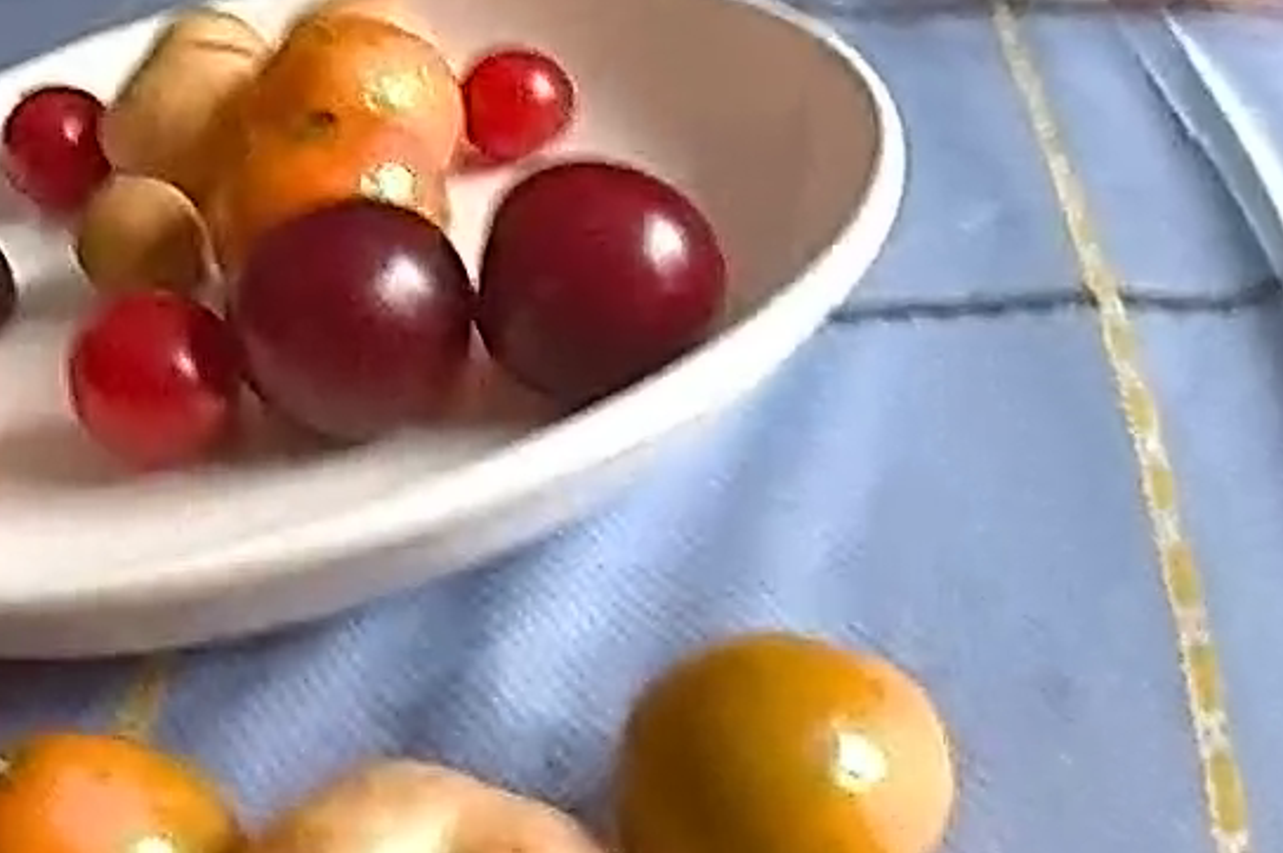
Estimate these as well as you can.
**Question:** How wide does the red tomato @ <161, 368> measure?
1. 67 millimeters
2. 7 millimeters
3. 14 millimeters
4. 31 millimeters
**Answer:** 4

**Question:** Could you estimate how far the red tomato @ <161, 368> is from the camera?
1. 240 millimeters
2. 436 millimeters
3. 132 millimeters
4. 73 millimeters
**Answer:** 1

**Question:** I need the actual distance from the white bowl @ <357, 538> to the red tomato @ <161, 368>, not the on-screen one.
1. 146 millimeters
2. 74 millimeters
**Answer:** 2

